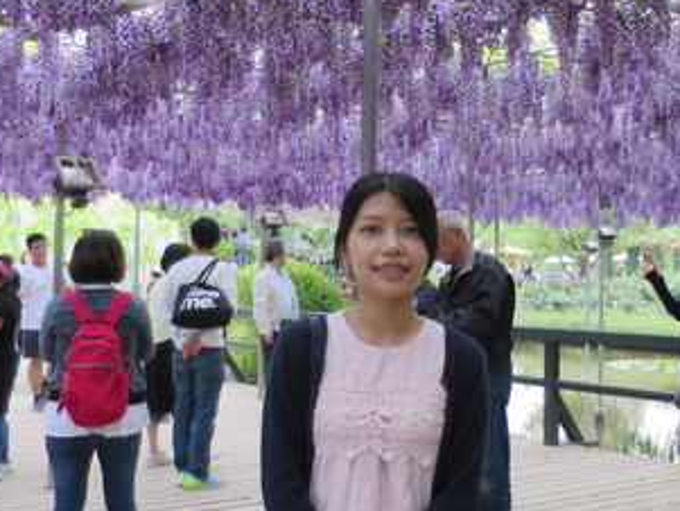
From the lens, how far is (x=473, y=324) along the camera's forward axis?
3.17 metres

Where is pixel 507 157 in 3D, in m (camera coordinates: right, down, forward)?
(2.17, -1.27, 12.44)

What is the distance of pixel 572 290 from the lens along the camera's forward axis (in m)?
23.5

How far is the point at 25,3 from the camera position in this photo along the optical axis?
556cm

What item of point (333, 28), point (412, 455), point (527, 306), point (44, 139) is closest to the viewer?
point (412, 455)

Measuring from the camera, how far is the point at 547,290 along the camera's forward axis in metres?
23.8

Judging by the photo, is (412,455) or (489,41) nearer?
(412,455)

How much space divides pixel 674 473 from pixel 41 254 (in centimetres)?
418

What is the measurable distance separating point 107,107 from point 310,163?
4.48 metres

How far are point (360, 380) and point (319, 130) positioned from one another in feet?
34.8

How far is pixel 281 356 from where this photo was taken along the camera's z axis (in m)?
1.42

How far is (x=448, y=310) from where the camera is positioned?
329 cm

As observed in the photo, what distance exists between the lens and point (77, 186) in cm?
590

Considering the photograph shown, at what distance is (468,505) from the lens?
1395 mm

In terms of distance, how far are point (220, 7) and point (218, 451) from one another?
265 cm

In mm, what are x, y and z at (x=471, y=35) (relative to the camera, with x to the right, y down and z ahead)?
(857, -1438, 6268)

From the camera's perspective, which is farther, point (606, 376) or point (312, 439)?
point (606, 376)

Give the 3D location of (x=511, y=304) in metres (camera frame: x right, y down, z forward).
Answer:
(0.61, 0.17, 3.40)

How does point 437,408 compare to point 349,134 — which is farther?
point 349,134

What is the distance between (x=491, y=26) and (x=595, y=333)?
2.08 meters

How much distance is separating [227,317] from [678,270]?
823 inches

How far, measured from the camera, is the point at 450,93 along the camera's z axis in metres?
8.58

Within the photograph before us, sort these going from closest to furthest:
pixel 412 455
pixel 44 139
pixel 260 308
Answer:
pixel 412 455 < pixel 260 308 < pixel 44 139
